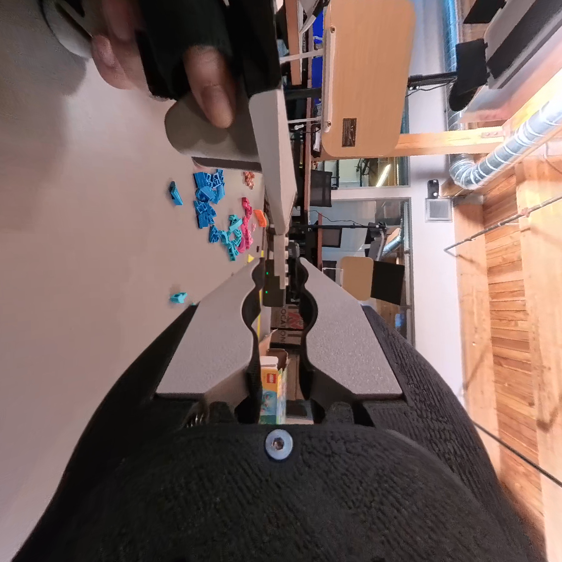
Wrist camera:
the surface at x=481, y=214 observed depth: 3.72 metres
more distant: the surface at x=76, y=546 or the surface at x=449, y=348: the surface at x=449, y=348
distance from camera to the surface at x=228, y=346: 0.08 metres
the surface at x=382, y=285 camera distance: 1.70 metres
camera range to the surface at x=435, y=10: 4.28 metres
spatial distance the surface at x=76, y=546 to the surface at x=435, y=10: 7.11 metres
